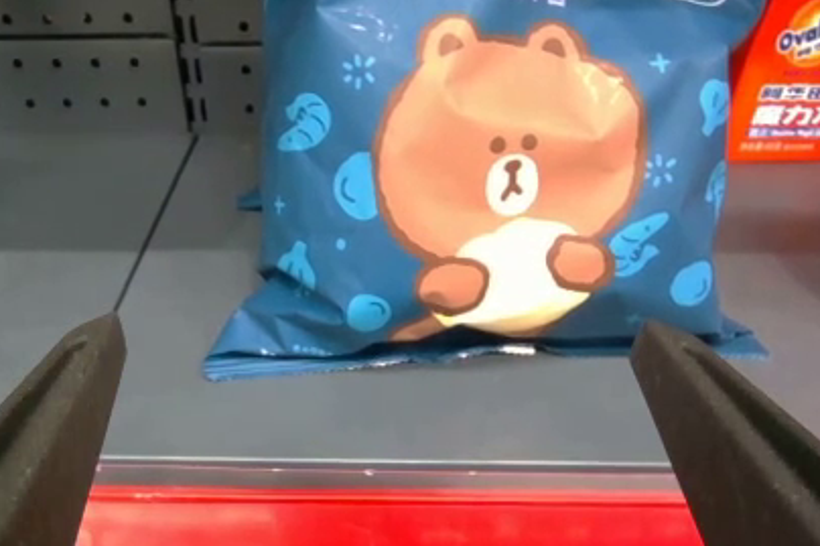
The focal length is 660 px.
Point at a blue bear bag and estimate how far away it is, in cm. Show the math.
Position in the image: (504, 177)
Endpoints: (260, 186), (723, 186)
Apparent size = 723 - 260 = 463 px
Physical size ~ 16.1 cm
Depth = focal length * physical size / apparent size = 660 * 16.1 / 463 = 23.0 cm
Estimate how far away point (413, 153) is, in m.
0.207
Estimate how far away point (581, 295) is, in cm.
22.7
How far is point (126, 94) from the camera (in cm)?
44.6
